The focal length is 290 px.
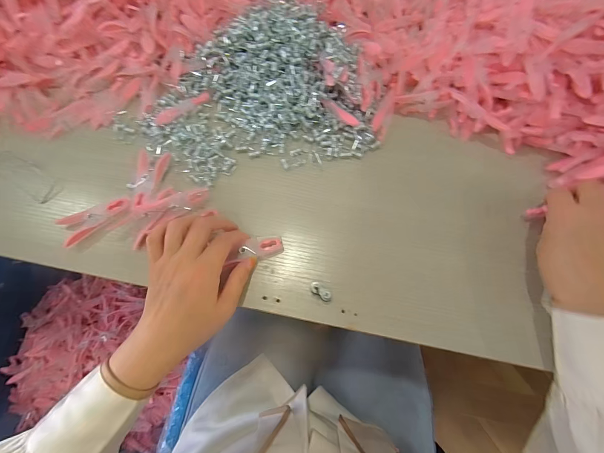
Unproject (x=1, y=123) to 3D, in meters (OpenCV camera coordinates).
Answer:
(-0.389, -0.134, 0.383)

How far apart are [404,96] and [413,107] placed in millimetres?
19

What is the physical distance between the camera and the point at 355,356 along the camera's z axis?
1.473ft

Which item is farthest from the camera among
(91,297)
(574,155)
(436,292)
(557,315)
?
(91,297)

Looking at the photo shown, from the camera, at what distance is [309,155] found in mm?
365

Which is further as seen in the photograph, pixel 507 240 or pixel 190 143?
pixel 190 143

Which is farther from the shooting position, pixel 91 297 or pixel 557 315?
pixel 91 297

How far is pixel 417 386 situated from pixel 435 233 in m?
0.253

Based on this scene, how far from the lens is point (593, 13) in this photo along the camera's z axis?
1.045ft

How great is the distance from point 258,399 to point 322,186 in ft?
1.044

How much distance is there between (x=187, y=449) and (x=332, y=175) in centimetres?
41.9

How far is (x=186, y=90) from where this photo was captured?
39.8 centimetres

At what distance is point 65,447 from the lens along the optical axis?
0.768 feet

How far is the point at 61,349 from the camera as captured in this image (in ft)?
2.432

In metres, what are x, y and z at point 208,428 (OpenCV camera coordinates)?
(-0.129, 0.279, 0.407)

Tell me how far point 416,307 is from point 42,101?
1.773 ft

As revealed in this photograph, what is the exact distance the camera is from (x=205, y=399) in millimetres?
430

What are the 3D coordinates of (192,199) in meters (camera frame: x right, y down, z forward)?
(-0.128, -0.032, 0.343)

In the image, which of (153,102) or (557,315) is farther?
(153,102)

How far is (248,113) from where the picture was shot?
388mm

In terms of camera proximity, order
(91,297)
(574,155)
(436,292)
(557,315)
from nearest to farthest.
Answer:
(557,315), (436,292), (574,155), (91,297)

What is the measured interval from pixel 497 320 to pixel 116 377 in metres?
0.364

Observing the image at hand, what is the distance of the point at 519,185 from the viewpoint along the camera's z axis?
13.93 inches
